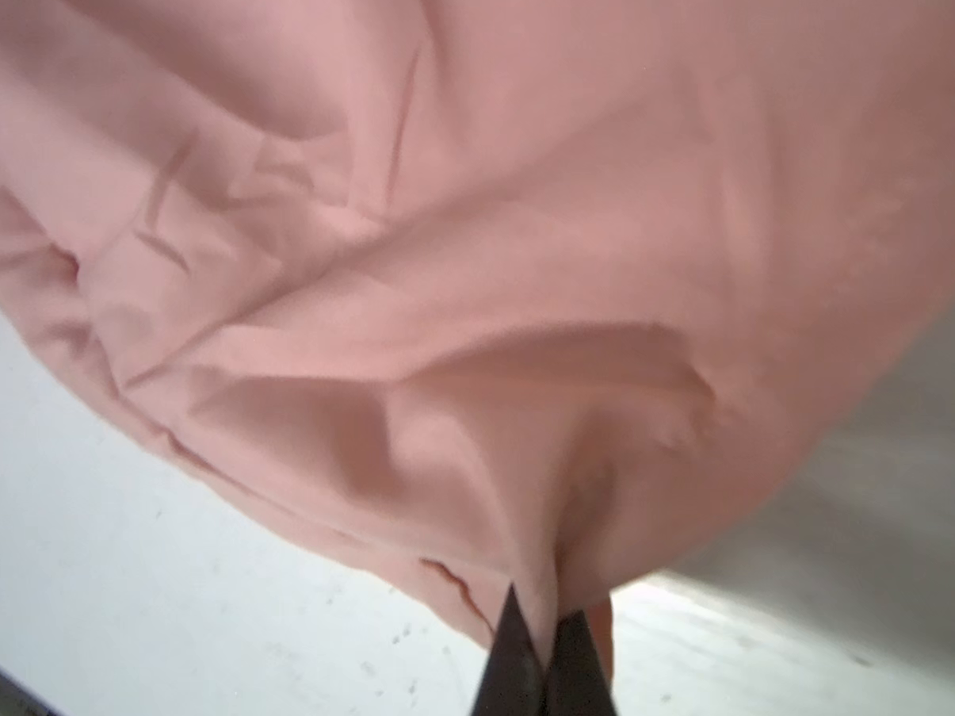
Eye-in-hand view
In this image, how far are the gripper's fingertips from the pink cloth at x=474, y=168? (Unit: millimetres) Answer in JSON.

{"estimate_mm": 89}

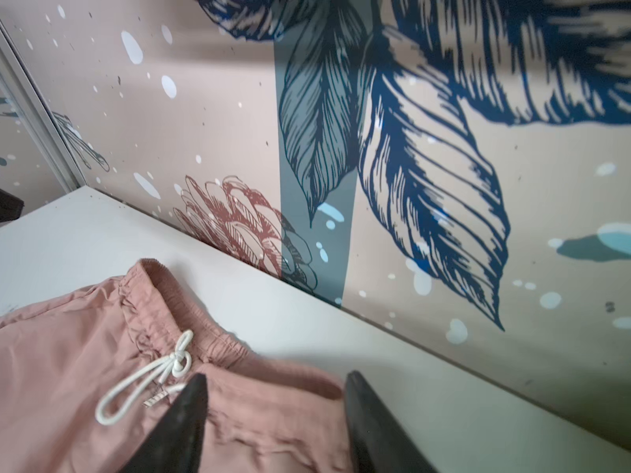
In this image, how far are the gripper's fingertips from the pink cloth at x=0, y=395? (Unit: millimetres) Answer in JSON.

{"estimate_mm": 337}

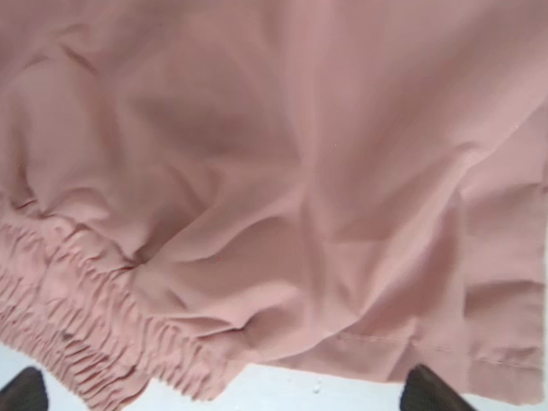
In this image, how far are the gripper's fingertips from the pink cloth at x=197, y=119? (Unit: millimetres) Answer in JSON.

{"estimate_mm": 103}

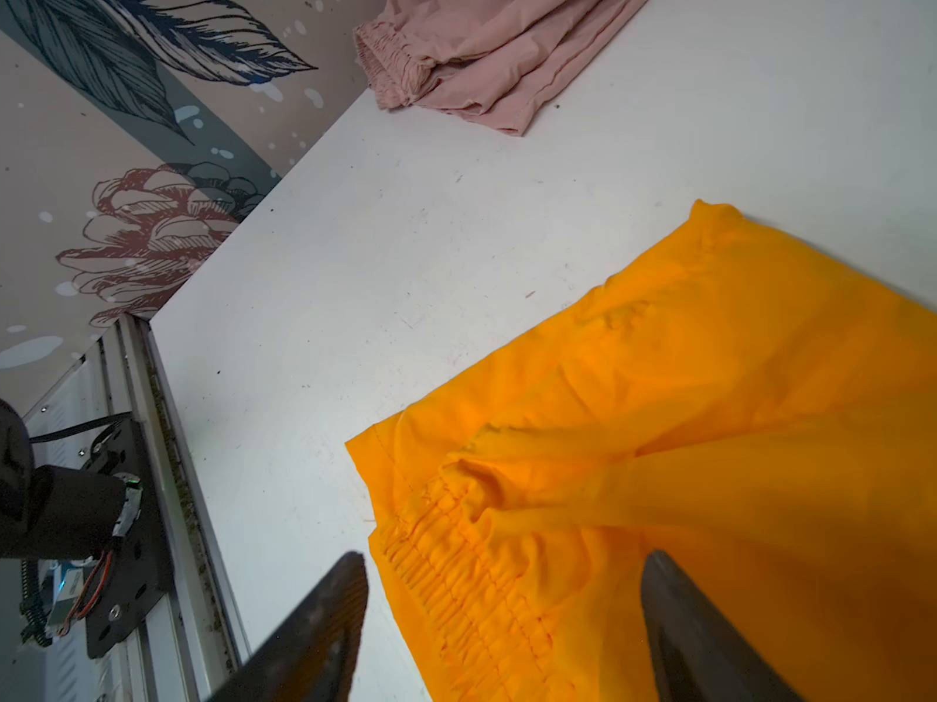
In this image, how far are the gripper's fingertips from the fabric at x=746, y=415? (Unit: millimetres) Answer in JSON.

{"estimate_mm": 126}

